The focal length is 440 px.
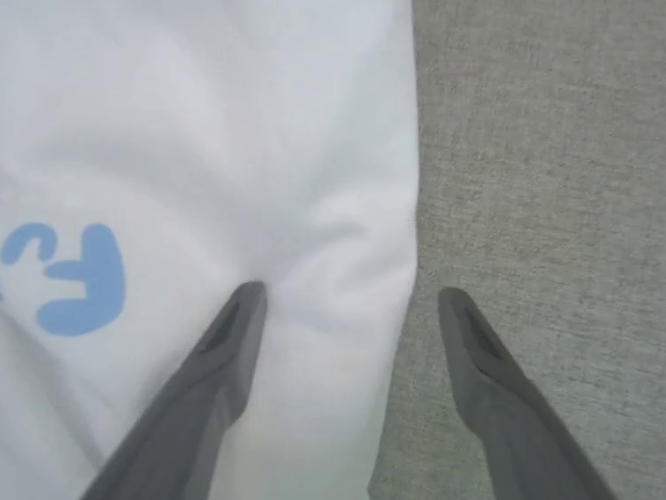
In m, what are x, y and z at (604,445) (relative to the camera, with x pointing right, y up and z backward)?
(0.074, -0.053, -0.117)

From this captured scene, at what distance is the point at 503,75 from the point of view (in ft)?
0.419

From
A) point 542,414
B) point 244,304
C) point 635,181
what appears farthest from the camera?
point 635,181

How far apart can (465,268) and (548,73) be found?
0.200 ft

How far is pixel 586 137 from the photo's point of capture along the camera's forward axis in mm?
123

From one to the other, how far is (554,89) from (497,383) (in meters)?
0.091

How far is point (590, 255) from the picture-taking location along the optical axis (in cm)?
12.0

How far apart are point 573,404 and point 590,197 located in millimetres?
57

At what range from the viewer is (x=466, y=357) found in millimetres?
85

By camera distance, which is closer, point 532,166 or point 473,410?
point 473,410

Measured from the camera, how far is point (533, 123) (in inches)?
4.92

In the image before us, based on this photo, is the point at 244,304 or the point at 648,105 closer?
the point at 244,304

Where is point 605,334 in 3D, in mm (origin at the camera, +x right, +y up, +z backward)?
(74, -23, -118)

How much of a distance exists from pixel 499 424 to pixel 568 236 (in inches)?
2.73

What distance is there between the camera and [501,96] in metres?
0.127

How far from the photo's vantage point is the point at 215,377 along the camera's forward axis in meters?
0.079

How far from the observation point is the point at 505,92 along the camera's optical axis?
127 millimetres

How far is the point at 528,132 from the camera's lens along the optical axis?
0.410 feet

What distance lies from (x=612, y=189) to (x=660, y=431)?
2.63 inches

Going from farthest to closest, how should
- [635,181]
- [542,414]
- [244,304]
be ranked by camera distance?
[635,181] → [244,304] → [542,414]

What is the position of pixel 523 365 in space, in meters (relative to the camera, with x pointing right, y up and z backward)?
(0.053, -0.032, -0.121)

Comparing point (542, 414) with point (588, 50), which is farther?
point (588, 50)

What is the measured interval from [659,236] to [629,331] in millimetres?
27
